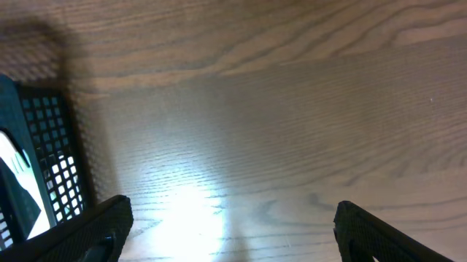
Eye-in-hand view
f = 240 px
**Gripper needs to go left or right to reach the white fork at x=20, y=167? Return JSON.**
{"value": "left"}

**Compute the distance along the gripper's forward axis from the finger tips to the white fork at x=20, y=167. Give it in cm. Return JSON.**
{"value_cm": 17.4}

